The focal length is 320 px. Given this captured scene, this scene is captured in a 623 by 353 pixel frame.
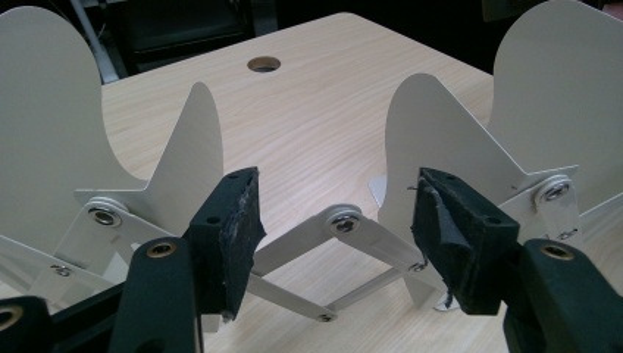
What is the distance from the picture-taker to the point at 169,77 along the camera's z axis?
44.8 cm

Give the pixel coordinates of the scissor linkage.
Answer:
[346,221]

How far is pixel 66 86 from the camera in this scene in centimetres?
18.8

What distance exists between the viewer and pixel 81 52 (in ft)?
0.644

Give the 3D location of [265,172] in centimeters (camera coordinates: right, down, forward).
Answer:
(-4.7, -0.4, 32.5)

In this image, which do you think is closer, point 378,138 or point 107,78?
point 378,138

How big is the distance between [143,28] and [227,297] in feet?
3.998

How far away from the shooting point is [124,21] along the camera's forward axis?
3.546ft

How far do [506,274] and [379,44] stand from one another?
0.522 m

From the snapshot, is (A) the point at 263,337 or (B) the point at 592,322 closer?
(B) the point at 592,322

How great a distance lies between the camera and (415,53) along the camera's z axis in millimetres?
510

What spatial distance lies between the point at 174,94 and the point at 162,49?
0.715 m

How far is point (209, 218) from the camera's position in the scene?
7.5 centimetres

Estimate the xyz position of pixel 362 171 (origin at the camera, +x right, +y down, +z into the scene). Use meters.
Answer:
(0.052, -0.005, 0.328)

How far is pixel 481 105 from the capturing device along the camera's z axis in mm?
414

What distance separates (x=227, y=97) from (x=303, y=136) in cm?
12.5

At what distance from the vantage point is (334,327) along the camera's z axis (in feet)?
0.733
